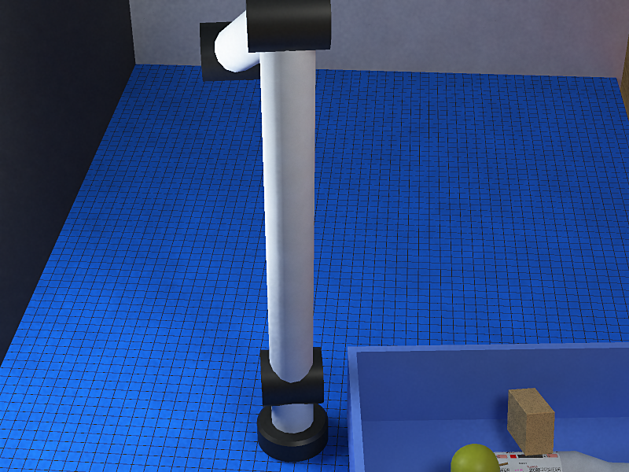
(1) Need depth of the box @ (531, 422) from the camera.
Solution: 1.39 meters
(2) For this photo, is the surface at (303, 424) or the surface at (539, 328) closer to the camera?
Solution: the surface at (303, 424)
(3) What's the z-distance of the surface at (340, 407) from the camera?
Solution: 1.56 meters
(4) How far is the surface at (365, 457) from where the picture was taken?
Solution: 1.48 meters
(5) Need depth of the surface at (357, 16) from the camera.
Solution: 2.30 meters
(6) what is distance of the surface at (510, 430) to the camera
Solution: 1.45 meters
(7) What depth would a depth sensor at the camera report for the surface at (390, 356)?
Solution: 1.47 meters
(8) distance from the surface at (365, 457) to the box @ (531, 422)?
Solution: 0.22 meters
